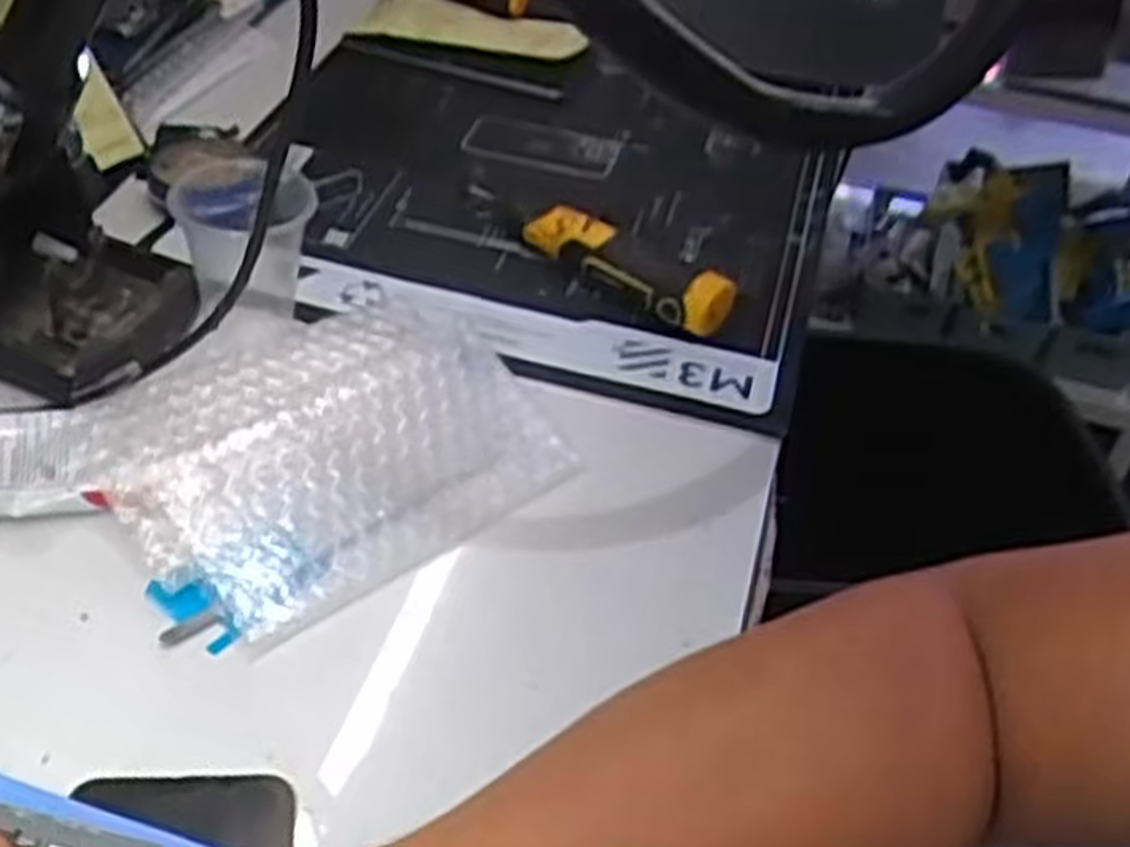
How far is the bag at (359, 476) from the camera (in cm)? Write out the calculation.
Edge pixels: (143, 556), (502, 363)
Actual span ≈ 17.3 cm
Apparent span = √((502 - 143)² + (556 - 363)²) = 408 px
Focal length ≈ 1200 px
Distance = focal length × actual span / apparent span = 1200 × 17.3 / 408 = 50.9 cm
